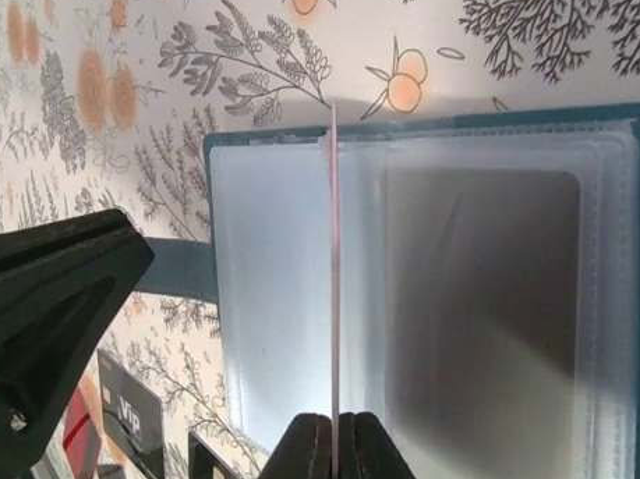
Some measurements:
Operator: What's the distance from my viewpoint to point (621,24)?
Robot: 10.3 centimetres
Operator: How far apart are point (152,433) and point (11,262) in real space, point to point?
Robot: 15.7 centimetres
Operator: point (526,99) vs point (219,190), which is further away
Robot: point (219,190)
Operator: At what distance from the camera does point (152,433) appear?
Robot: 30.2 centimetres
